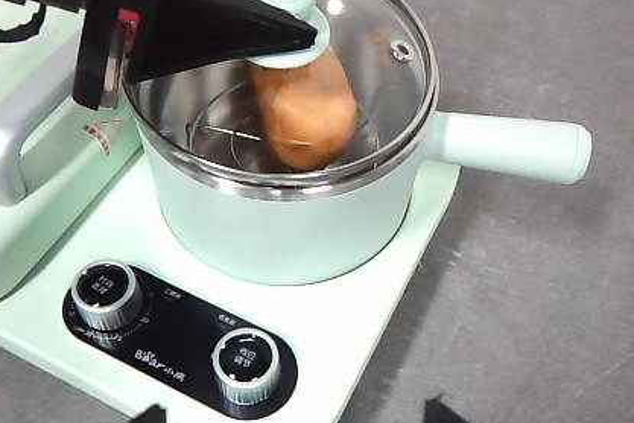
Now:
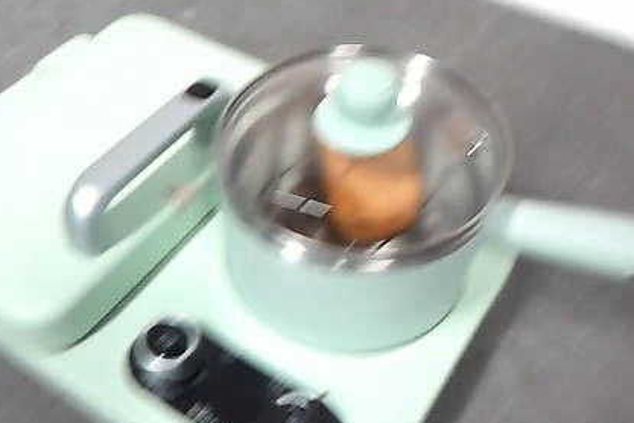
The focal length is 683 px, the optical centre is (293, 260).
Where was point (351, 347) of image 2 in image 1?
[297, 276]
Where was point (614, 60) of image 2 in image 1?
out of view
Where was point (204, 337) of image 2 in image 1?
[141, 280]
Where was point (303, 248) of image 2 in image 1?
[236, 177]
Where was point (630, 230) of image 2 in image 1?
[568, 135]
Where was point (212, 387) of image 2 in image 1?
[153, 332]
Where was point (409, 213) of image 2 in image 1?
[345, 134]
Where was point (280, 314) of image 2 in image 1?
[221, 248]
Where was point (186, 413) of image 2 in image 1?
[131, 357]
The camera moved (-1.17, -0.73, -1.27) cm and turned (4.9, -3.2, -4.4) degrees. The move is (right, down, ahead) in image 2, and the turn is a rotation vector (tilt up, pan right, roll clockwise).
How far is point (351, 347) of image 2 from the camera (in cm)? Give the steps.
In image 1: (297, 276)
Lens distortion: small
With the camera's turn undone = (297, 276) rotated by (-4.9, 3.2, 4.4) degrees = (332, 336)
Shift in x = 332 − 351 = -19 px
Pixels from centre = 332 − 293 = 39 px
Depth = (focal length × move right − pixels from centre × move ahead) ÷ shift = (683 × (-1.17) − 39 × (-1.27)) ÷ (-19) = (-799.11 − (-49.53)) ÷ (-19) = -749.58 ÷ (-19) = 39.5 cm
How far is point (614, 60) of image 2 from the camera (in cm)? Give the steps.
In image 1: out of view, so can't triangulate
Estimated depth ≈ 65.5 cm
